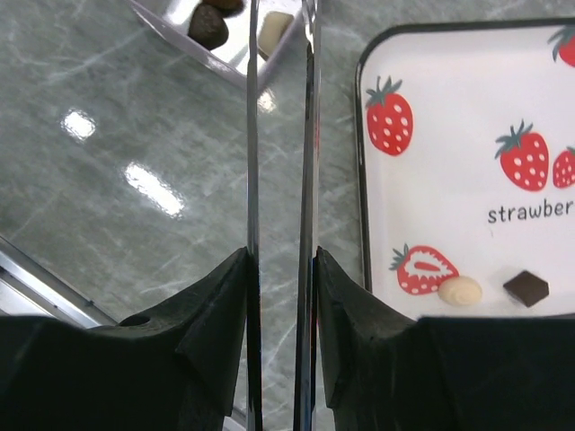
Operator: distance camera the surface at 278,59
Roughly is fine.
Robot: 28 cm.
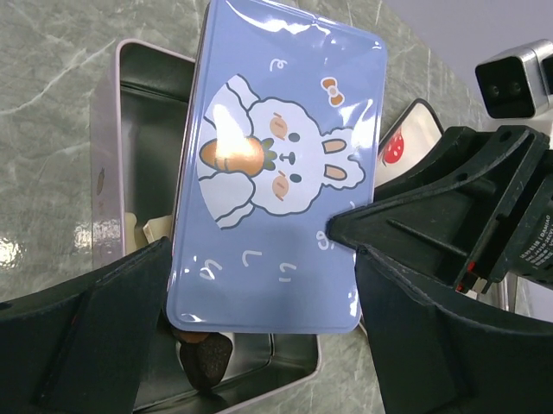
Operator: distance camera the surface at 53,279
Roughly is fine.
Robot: 17 cm.
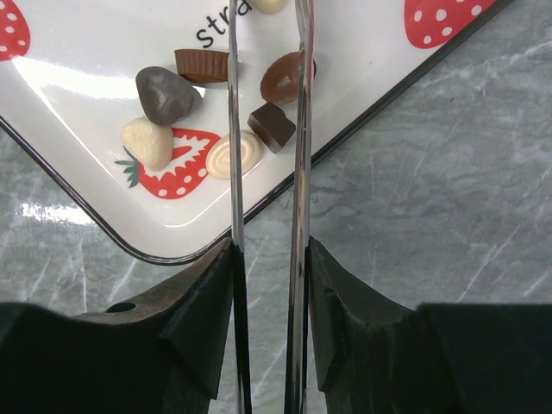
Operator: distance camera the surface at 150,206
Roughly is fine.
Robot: 23 cm.
